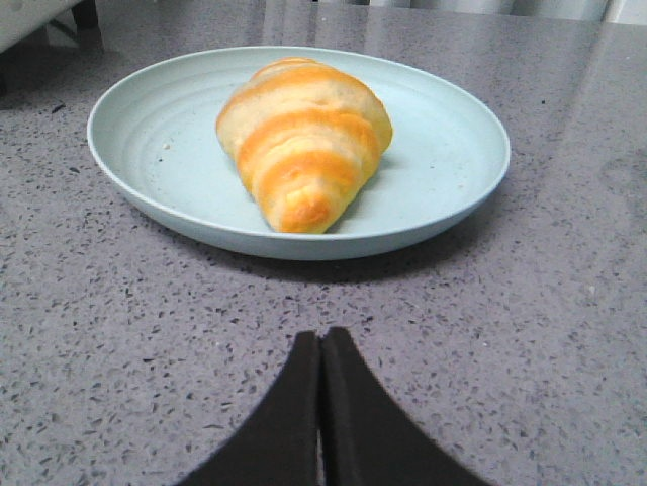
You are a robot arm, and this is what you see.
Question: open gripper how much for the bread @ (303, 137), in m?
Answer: 0.077

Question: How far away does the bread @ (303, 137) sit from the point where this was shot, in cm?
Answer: 21.6

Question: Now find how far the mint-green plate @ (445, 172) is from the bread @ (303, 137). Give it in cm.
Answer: 8.6

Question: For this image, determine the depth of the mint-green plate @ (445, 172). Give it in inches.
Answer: 10.3

